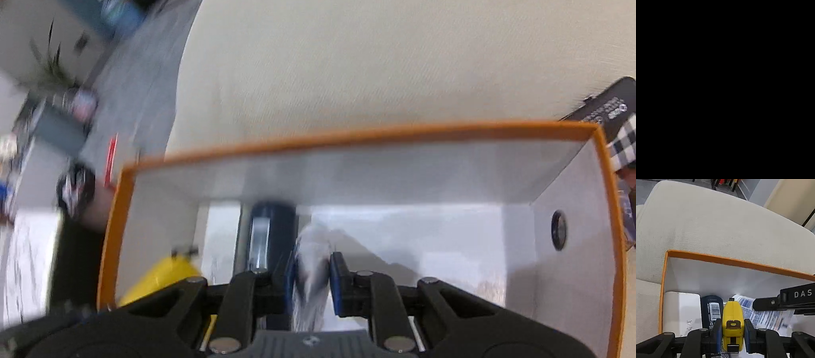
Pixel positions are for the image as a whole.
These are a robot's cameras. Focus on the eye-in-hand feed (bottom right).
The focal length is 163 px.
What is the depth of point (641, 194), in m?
1.305
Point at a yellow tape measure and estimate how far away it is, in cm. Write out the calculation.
Position in the image: (732, 323)
Opposite edges: (722, 325), (744, 325)
Size in the image = 744 - 722 = 22 px
Real size ≈ 1.8 cm
Depth = focal length · real size / size in the image = 163 · 1.8 / 22 = 13.3 cm
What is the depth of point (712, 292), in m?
0.293
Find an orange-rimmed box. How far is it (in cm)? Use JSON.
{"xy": [734, 262], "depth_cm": 23.8}
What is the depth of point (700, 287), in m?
0.276
